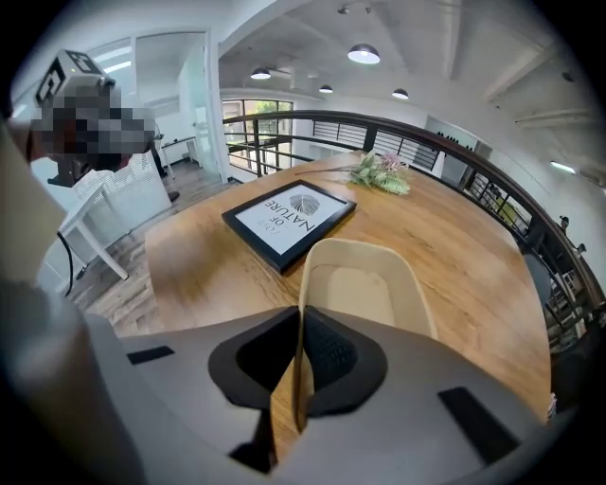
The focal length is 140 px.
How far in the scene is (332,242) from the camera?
15.0 cm

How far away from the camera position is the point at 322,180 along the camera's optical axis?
0.369 meters

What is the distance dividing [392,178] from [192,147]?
4528 millimetres

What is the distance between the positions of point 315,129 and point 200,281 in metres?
8.415

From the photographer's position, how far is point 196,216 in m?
0.245

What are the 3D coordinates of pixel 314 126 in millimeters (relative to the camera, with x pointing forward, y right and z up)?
(6215, 577, 5773)

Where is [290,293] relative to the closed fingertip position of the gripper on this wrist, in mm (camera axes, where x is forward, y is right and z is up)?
(48, -8, -8)

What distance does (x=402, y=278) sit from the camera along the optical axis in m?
0.140

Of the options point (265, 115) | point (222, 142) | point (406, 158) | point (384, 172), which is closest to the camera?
point (384, 172)

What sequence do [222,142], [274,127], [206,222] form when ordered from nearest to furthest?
[206,222], [222,142], [274,127]

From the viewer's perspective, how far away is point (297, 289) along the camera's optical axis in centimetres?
15.8

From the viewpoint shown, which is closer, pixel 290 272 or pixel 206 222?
pixel 290 272

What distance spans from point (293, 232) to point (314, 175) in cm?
25.5

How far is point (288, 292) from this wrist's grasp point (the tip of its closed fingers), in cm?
5.0

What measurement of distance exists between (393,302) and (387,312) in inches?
0.50

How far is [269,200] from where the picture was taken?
26.3 cm

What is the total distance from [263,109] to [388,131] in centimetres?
637.0

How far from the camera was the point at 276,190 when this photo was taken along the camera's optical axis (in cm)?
29.0

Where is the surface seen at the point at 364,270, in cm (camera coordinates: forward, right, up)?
(16.0, 7.2, -3.7)

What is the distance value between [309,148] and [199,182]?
6251mm

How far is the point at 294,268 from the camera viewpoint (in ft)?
0.579

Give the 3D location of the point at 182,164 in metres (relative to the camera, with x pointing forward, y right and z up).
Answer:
(3.272, -3.679, 2.270)

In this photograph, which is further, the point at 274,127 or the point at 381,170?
the point at 274,127

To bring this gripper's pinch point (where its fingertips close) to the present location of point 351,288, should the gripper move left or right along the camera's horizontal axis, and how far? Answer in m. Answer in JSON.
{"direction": "right", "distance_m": 0.061}

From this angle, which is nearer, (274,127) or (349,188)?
(349,188)

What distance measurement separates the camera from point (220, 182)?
7.097ft
